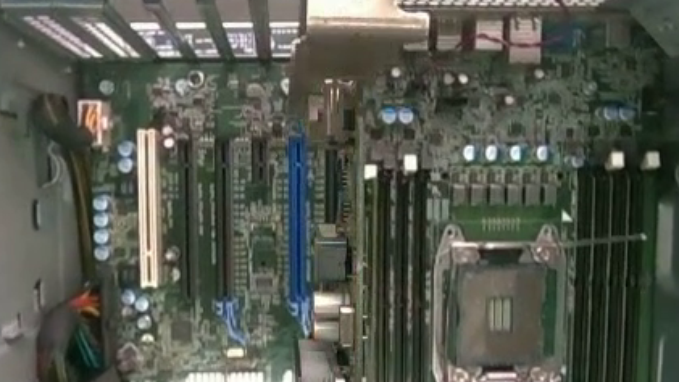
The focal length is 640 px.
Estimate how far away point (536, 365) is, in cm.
36.6
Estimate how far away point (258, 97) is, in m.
0.354
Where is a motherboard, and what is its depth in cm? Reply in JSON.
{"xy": [457, 239], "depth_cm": 36.2}
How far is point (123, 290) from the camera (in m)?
0.357
